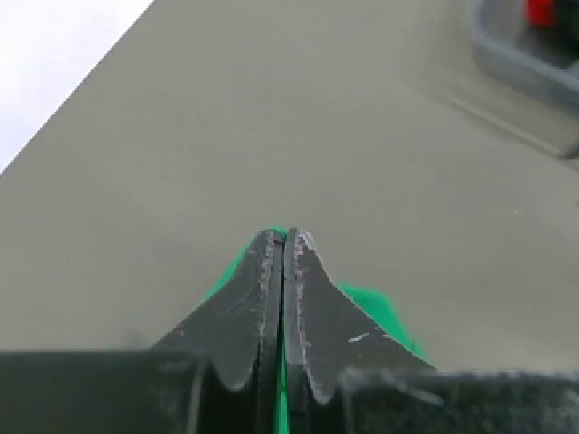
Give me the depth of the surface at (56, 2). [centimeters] ~58.1 centimetres
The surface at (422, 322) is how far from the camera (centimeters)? ~57.4 centimetres
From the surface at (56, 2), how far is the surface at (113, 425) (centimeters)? ~62.7 centimetres
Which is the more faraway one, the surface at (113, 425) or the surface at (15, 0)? the surface at (15, 0)
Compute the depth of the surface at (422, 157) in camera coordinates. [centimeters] ~62.7 centimetres
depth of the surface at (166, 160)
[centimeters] ~63.9 centimetres
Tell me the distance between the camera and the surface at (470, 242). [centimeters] ~59.6 centimetres
